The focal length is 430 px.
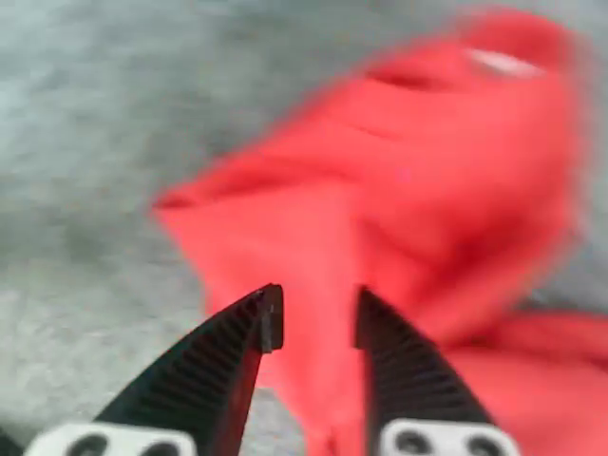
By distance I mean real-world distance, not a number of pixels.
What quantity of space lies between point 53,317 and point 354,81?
0.583ft

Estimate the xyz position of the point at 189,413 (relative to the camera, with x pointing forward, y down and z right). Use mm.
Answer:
(81, 35, -23)

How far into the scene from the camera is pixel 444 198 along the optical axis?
0.568 feet

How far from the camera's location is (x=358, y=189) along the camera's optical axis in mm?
170

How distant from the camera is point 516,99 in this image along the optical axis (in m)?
0.156

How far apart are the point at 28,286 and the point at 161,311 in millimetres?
61

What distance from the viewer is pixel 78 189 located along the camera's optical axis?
0.180 metres

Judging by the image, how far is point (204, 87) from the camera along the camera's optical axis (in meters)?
0.164

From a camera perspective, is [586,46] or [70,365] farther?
[70,365]

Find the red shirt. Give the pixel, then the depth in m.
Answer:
[398, 190], 0.173 m

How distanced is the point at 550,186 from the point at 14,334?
255 millimetres

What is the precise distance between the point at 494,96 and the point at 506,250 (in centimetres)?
6.2

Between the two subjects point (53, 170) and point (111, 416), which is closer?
point (111, 416)

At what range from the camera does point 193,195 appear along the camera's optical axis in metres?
0.168

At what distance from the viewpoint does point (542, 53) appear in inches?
5.88

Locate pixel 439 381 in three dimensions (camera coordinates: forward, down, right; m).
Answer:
(0.091, 0.032, 0.027)

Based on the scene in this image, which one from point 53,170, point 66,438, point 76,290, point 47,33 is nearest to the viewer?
point 66,438

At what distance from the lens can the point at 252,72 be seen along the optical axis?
0.530ft
